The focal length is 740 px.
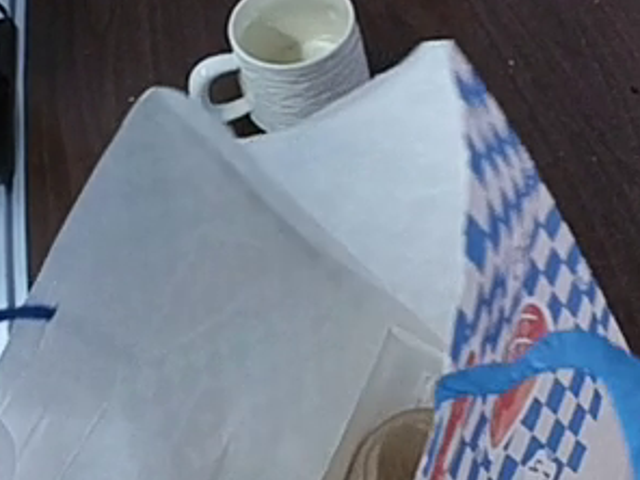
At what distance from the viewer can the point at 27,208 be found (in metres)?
0.563

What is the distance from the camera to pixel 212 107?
1.818ft

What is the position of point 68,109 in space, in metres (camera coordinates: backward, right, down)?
(-0.605, -0.218, -0.113)

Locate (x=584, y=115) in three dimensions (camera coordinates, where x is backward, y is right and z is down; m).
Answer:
(-0.535, 0.204, -0.094)

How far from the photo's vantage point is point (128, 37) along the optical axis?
0.633 meters

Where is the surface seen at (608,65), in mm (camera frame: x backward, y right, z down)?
(-554, 235, -139)

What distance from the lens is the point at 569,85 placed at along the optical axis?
55.1cm

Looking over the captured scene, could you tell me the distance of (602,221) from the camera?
49.5 cm

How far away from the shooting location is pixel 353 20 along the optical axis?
49.4 centimetres

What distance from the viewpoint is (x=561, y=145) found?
1.728 ft

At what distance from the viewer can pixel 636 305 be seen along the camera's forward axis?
46.5 centimetres

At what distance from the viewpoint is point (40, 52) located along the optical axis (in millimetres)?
642
